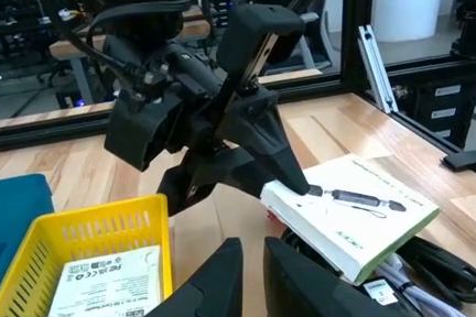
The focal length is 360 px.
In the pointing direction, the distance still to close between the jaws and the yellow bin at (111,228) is 18.5 cm.
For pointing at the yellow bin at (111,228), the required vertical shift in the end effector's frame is down.
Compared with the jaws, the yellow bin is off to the left.
